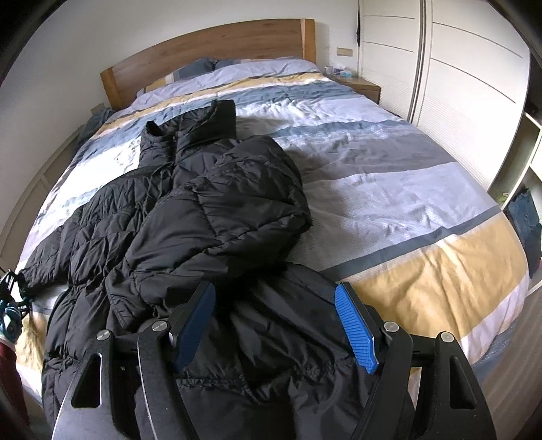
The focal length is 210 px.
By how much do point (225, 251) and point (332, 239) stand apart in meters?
0.167

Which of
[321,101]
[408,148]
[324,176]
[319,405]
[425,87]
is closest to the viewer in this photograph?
[319,405]

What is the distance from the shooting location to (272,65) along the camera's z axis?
3.617 ft

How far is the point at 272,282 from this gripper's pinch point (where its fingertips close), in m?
0.107

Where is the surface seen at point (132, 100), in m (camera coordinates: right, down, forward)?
(-1.206, -1.099, 1.186)

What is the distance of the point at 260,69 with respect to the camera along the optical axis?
3.575ft

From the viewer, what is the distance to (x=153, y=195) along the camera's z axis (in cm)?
36.8

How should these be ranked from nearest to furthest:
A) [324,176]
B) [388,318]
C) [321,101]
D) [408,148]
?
[388,318] < [324,176] < [408,148] < [321,101]

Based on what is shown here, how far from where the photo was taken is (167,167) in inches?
15.97

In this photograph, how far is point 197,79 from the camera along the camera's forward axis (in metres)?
1.082

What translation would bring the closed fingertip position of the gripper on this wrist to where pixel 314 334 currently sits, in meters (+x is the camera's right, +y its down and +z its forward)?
(0.040, 0.072, 0.067)

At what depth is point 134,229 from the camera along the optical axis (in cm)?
31.3

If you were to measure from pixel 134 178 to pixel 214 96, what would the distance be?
0.786m

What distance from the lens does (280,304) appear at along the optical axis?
0.705 ft

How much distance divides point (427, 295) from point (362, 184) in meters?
0.240

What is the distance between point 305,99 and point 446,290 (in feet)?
2.792

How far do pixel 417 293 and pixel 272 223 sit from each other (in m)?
0.239

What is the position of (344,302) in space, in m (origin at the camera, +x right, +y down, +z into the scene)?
(0.036, 0.037, 0.099)

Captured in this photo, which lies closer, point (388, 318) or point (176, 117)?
point (388, 318)

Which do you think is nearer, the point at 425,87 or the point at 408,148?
the point at 408,148

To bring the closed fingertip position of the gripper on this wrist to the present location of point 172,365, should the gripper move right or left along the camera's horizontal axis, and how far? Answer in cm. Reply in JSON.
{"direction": "left", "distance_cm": 3.7}

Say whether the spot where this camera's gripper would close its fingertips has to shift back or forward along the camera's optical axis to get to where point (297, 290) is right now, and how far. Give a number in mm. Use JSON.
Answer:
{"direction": "forward", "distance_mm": 97}

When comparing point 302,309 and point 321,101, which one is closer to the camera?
point 302,309

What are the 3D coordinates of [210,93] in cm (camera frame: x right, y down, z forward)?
(-37.3, -79.2, 97.3)

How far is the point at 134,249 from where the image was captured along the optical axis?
23.5 centimetres

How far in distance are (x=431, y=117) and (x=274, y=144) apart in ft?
4.459

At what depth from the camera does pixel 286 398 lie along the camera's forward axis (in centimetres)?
15.7
